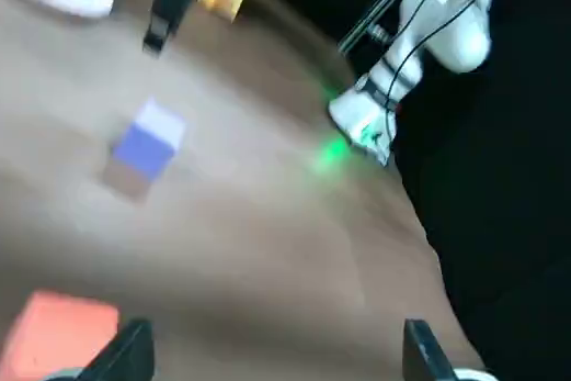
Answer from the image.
Does the purple block near (139, 149) measure under 14 centimetres across? Reply YES or NO. YES.
Relative to where the orange foam block near (58, 331) is, is the purple block near (139, 149) closer to the lens or farther from it? farther
To get to the orange foam block near (58, 331), what vertical direction in the photo does the purple block near (139, 149) need to move in? down
